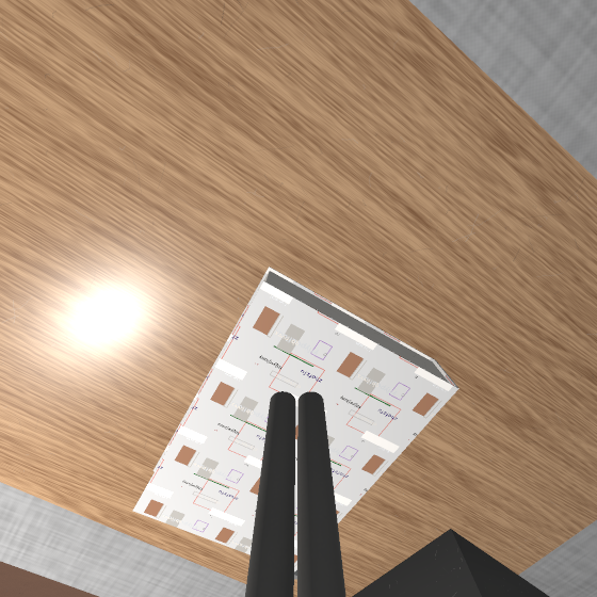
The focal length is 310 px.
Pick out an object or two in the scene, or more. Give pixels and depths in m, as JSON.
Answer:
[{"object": "book", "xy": [295, 362], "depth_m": 0.184}]

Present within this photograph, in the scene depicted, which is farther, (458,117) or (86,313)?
(86,313)

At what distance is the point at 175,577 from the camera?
0.995 ft

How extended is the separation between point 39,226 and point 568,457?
428 millimetres

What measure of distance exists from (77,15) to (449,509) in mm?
430

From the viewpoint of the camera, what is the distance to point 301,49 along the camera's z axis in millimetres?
161

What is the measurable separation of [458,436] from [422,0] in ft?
0.934

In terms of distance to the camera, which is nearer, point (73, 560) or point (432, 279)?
point (432, 279)

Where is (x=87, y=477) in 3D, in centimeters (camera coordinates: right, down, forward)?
(-17.8, 15.1, 25.9)

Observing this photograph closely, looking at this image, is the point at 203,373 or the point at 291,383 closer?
the point at 291,383

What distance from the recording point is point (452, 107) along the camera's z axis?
171 millimetres

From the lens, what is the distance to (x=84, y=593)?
5.150ft

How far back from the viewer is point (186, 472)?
0.697 ft

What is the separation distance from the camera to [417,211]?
0.189 m

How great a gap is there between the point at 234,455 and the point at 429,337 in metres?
0.157

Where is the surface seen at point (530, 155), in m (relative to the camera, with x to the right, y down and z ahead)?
(0.135, -0.083, 0.179)

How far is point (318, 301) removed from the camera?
19.9cm

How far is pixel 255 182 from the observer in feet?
0.600
